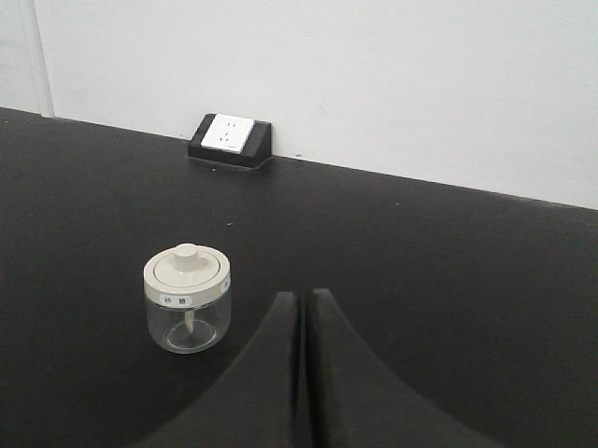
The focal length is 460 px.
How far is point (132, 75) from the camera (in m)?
1.003
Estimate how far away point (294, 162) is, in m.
0.925
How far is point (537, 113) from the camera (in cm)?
76.5
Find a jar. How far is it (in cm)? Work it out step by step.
Position in the image: (188, 275)
Edges: (187, 244), (187, 353)
Size in the image = 353 − 244 = 109 px
Real size ≈ 10.5 cm
Distance from the camera = focal length × real size / size in the image = 460 × 10.5 / 109 = 44.3 cm
